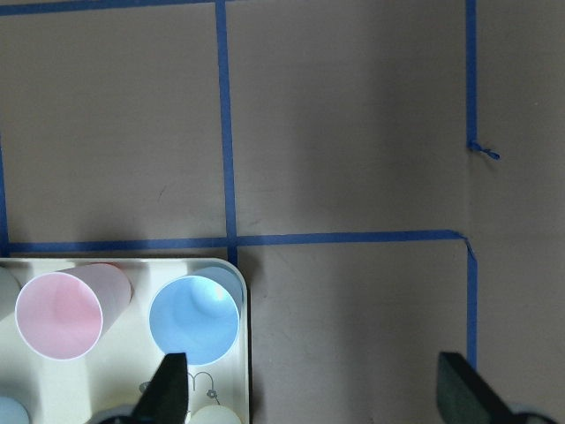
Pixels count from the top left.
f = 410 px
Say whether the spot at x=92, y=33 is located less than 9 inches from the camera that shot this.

no

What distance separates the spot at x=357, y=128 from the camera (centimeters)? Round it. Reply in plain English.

From where the picture was taken, the spot at x=357, y=128 is about 40 centimeters away.

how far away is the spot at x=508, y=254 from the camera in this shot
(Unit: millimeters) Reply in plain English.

In camera coordinates, the spot at x=508, y=254 has a depth of 405 millimeters.

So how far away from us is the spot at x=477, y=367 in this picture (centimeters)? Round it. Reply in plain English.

From the viewpoint of this photo, the spot at x=477, y=367 is 42 centimeters away.

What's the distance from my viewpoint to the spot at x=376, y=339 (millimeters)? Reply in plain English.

Seen from the camera, the spot at x=376, y=339 lies at a depth of 418 millimeters.

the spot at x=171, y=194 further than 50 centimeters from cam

no

